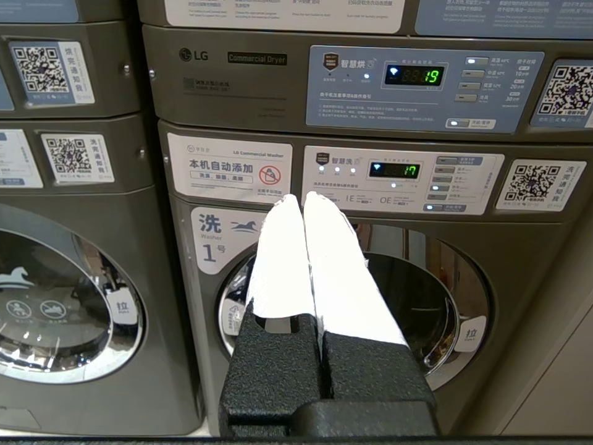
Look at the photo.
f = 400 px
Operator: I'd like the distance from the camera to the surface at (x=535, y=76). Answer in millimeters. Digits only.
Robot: 510
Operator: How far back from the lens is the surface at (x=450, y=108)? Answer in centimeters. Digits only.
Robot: 53.1
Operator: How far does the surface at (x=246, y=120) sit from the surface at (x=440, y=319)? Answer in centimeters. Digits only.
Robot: 54.3
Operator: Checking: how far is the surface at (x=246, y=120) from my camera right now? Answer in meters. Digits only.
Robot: 0.554
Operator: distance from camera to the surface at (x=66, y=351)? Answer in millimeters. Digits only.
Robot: 913
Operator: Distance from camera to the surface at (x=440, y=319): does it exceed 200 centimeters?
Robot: Nope.
